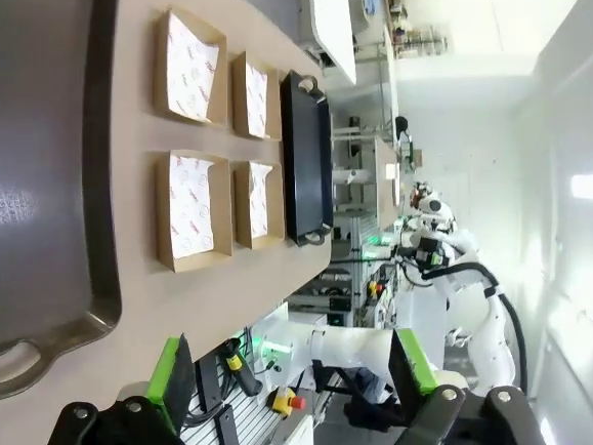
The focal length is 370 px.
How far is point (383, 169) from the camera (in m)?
2.458
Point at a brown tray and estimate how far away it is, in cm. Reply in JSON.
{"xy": [43, 282], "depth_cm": 27.5}
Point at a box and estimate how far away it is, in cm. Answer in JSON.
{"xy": [218, 171], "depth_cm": 53.1}
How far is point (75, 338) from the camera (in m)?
0.287
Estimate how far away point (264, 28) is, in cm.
69.7
